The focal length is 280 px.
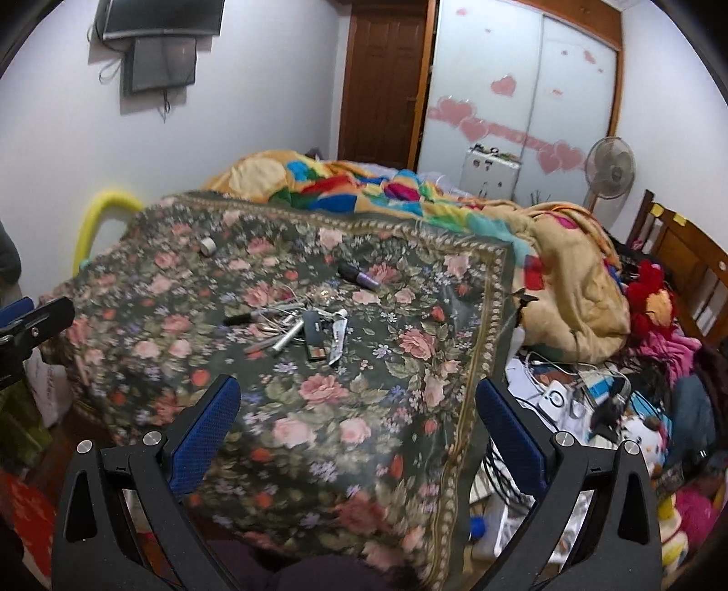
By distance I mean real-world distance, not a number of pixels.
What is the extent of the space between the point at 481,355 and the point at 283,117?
2.20 meters

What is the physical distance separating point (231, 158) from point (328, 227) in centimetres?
140.3

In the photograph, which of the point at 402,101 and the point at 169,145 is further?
the point at 402,101

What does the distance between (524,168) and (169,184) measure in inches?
90.68

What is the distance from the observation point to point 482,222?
1.801 ft

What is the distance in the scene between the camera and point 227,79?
114.2cm

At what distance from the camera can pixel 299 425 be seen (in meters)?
0.29

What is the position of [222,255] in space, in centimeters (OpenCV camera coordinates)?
(-29.1, -9.8, 55.8)

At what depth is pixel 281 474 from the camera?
252 millimetres

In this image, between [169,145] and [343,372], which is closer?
[343,372]

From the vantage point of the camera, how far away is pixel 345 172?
1.02 metres

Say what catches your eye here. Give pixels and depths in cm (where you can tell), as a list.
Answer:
- fan [610, 168]
- small tape roll [208, 246]: 53.8 cm
- floral cloth [364, 409]: 31.4 cm

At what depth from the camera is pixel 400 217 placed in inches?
22.45

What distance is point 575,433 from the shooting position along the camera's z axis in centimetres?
35.3

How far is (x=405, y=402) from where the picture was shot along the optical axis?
12.68 inches

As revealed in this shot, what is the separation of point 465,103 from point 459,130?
8.68 inches

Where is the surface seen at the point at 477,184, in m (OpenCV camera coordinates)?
(0.761, -0.724, 1.535)

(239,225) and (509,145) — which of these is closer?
(239,225)
